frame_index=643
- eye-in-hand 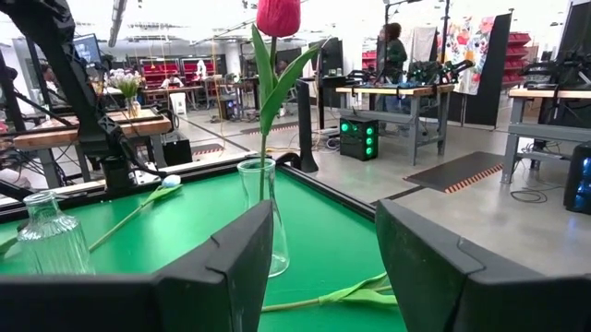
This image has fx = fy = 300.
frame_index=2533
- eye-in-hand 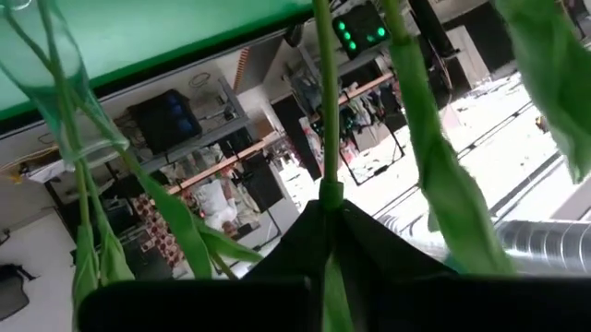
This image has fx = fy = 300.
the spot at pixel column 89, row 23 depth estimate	0.30 meters.
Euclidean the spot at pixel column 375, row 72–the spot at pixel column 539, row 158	2.58 meters.
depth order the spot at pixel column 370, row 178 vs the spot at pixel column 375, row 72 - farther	The spot at pixel column 370, row 178.
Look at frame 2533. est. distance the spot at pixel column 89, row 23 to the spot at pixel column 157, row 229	3.67 meters.
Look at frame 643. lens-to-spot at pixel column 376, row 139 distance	3.64 meters.
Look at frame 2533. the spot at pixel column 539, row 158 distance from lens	3.98 meters.
